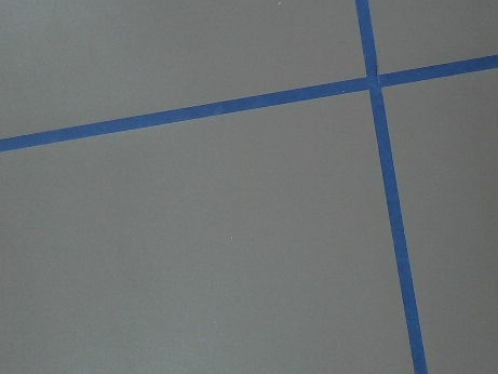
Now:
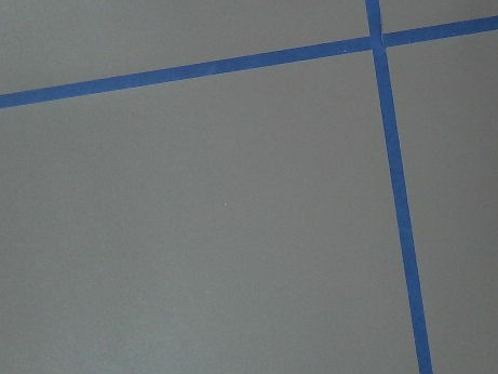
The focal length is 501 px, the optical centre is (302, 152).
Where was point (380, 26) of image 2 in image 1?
[376, 68]
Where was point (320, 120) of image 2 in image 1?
[320, 156]
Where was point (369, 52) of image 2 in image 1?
[366, 92]
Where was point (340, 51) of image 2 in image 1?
[339, 91]
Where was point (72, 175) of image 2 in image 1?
[88, 209]
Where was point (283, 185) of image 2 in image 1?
[286, 217]
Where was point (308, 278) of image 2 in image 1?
[311, 306]
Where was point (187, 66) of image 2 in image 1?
[196, 106]
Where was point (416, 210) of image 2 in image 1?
[412, 240]
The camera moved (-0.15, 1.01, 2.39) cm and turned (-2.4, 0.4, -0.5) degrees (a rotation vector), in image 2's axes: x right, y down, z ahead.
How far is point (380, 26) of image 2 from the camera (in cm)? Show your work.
Same point in image 1: (376, 68)
Lens distortion: small
Corrected for the turn = (376, 68) rotated by (2.4, -0.4, 0.5) degrees = (374, 47)
Shift in y = 47 − 26 = 21 px
Pixels from centre = 47 − 152 = -105 px
Depth = (focal length × move down − pixels from centre × move ahead) ÷ shift = (501 × 1.01 − (-105) × 2.39) ÷ 21 = (506.01 − (-250.95)) ÷ 21 = 756.96 ÷ 21 = 36.0 cm
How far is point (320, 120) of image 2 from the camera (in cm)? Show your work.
Same point in image 1: (320, 156)
Lens distortion: small
Corrected for the turn = (320, 156) rotated by (2.4, -0.4, 0.5) degrees = (317, 135)
Shift in y = 135 − 120 = 15 px
Pixels from centre = 135 − 152 = -17 px
Depth = (focal length × move down − pixels from centre × move ahead) ÷ shift = (501 × 1.01 − (-17) × 2.39) ÷ 15 = (506.01 − (-40.63)) ÷ 15 = 546.64 ÷ 15 = 36.4 cm
